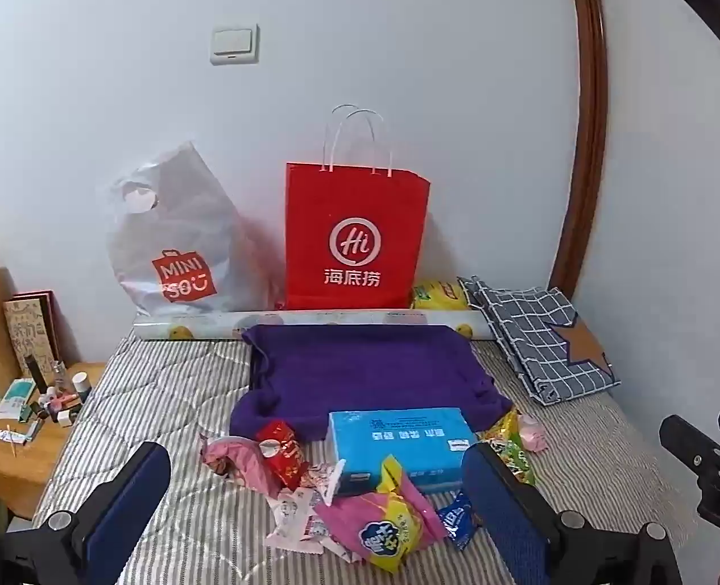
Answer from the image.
Going straight from the red paper bag near (x=355, y=235) to the grey plastic bag near (x=178, y=240) covers 28 cm.
Along the camera's viewing axis, the yellow packet near (x=440, y=295) is 69 cm out.
Taking depth into account, the checked cloth near (x=542, y=343) and the cluttered wooden nightstand near (x=30, y=434) are 104 cm apart.
The range from the camera to the grey plastic bag near (x=178, y=240) is 46 cm.
